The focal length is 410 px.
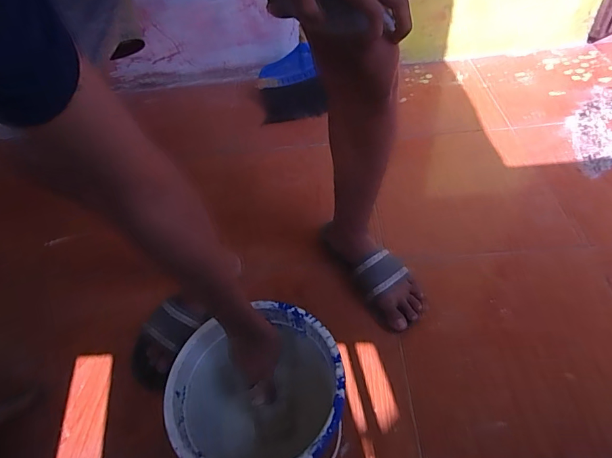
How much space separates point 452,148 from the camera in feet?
3.623

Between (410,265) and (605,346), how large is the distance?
349mm

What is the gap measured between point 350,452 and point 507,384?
286 mm

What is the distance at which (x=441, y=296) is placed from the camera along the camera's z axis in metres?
0.829

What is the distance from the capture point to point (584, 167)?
1001 mm

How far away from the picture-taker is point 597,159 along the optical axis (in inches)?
39.60

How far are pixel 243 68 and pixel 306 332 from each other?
1.060 meters

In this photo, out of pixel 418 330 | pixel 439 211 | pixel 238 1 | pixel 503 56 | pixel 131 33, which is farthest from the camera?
pixel 503 56

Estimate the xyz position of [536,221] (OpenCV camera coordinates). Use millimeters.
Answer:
(506, -23, 910)

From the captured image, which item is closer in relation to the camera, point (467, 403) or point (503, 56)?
point (467, 403)

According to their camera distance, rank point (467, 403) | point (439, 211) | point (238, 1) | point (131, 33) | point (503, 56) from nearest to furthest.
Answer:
point (131, 33), point (467, 403), point (439, 211), point (238, 1), point (503, 56)

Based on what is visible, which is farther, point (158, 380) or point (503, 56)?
point (503, 56)

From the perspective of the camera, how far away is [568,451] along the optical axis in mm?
645

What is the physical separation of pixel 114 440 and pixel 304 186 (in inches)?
29.39

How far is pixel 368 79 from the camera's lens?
470 mm

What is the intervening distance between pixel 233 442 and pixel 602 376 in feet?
2.009

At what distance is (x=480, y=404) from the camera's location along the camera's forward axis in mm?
713

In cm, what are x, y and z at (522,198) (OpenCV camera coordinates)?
(50.5, -7.6, 95.7)

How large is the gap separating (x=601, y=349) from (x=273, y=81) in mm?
1025

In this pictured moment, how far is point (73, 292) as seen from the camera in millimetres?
2021

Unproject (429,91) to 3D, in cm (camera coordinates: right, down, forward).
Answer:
(39.0, -44.2, 125.8)

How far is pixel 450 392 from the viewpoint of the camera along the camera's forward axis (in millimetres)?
735

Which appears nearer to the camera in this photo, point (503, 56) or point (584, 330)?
point (584, 330)
